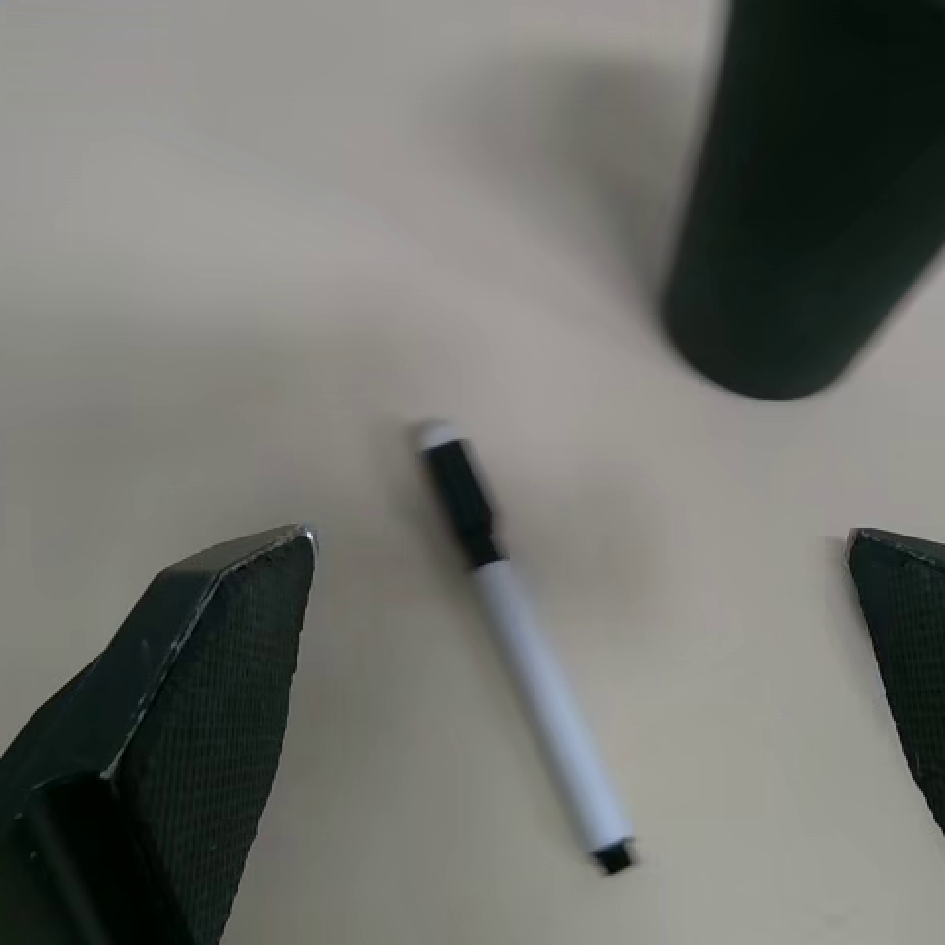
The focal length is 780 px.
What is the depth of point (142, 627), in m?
0.068
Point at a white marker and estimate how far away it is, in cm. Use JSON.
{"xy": [585, 786], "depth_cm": 16.6}
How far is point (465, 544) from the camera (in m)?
0.186
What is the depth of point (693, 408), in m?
0.222
